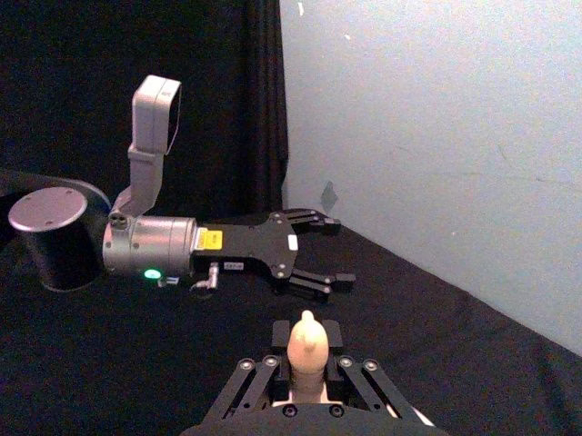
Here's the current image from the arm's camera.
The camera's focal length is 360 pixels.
<question>I'm wondering how far the surface at (x=554, y=265) is from the surface at (x=437, y=300).
[A] 141 mm [B] 296 mm</question>
<answer>[A]</answer>
<question>I'm wondering how far the surface at (x=274, y=272) is from the surface at (x=114, y=55).
[A] 314 mm [B] 714 mm [C] 473 mm</question>
<answer>[B]</answer>
<question>I'm wondering how far the surface at (x=578, y=321) is from the surface at (x=140, y=54).
[A] 412 mm [B] 1986 mm [C] 904 mm [D] 187 mm</question>
<answer>[C]</answer>
<question>Of the surface at (x=274, y=272) and the surface at (x=437, y=300), which sits deeper in the scene?
[A] the surface at (x=274, y=272) [B] the surface at (x=437, y=300)</question>
<answer>[B]</answer>
<question>Does the gap between the lens and the surface at (x=114, y=55) exceed 600 mm?
[A] No [B] Yes</question>
<answer>[B]</answer>
<question>Which is the more faraway one, the surface at (x=501, y=295) or the surface at (x=554, y=265)?
[A] the surface at (x=501, y=295) [B] the surface at (x=554, y=265)</question>
<answer>[A]</answer>
<question>what depth is the surface at (x=578, y=321) at
[A] 787 mm [B] 553 mm [C] 273 mm [D] 388 mm</question>
<answer>[D]</answer>
